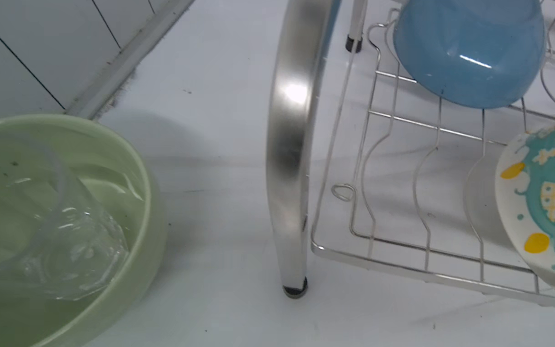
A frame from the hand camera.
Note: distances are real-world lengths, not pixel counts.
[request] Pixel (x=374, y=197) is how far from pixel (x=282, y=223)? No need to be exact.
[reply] ~11 cm
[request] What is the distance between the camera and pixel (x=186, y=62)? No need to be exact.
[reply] ~29 cm
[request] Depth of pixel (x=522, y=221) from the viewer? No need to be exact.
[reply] ~15 cm
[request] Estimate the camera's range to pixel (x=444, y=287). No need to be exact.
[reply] ~19 cm
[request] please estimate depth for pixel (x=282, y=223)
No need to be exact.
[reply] ~13 cm
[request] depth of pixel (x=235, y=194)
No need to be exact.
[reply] ~23 cm
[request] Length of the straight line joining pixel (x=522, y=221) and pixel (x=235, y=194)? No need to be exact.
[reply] ~19 cm
